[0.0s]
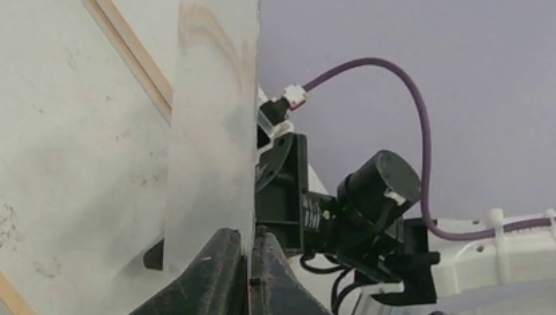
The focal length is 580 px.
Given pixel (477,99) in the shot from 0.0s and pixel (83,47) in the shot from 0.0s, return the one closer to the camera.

Pixel (83,47) in the shot from 0.0s.

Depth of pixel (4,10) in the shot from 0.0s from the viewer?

55.4 cm.

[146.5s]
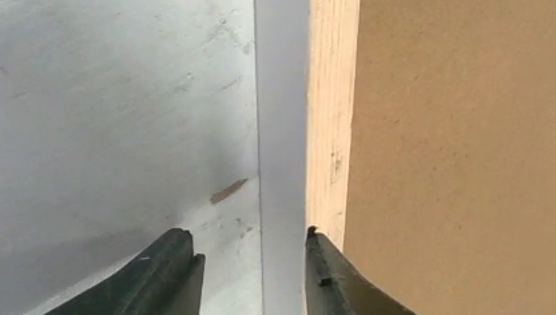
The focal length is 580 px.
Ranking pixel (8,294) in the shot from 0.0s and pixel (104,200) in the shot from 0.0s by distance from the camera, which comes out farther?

Pixel (104,200) in the shot from 0.0s.

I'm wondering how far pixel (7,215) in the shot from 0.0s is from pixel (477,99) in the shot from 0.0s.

65.2 cm.

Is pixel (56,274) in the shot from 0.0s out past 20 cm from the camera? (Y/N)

Y.

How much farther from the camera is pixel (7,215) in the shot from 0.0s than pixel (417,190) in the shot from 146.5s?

25.3 cm.

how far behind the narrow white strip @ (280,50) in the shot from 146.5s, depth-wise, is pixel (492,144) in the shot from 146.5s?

8.6 cm.

